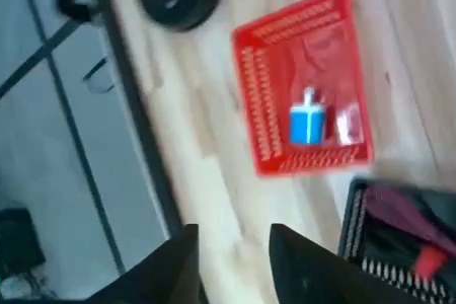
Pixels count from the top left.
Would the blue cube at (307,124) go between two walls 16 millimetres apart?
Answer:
no
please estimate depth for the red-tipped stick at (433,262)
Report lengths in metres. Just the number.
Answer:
0.293
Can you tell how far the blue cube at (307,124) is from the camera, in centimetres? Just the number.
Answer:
32.4
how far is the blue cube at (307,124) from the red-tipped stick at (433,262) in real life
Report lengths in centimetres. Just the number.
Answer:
17.0
